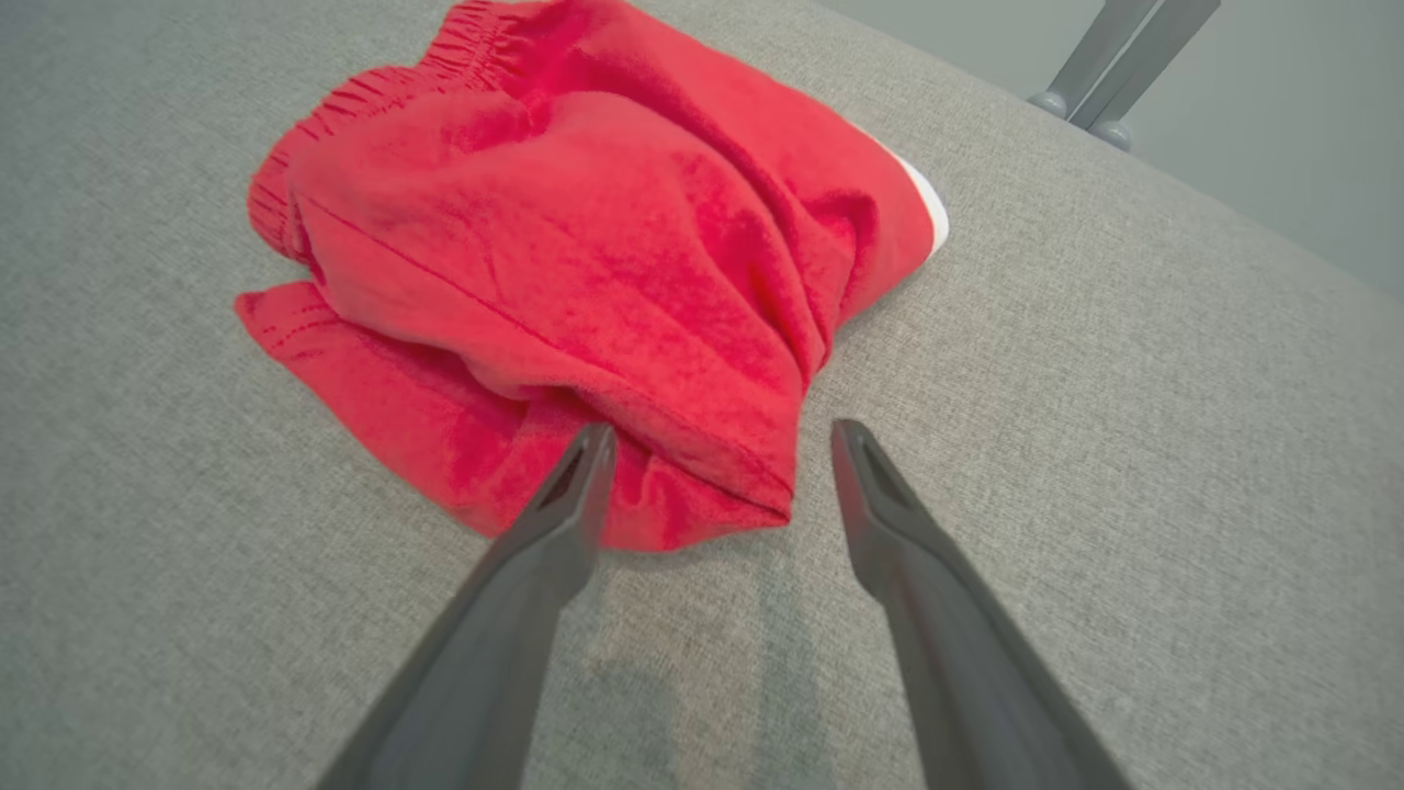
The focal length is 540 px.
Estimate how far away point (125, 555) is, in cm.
13.6
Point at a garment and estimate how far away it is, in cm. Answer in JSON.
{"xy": [592, 223], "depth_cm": 10.9}
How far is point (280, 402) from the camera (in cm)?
15.3
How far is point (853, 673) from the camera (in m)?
0.14
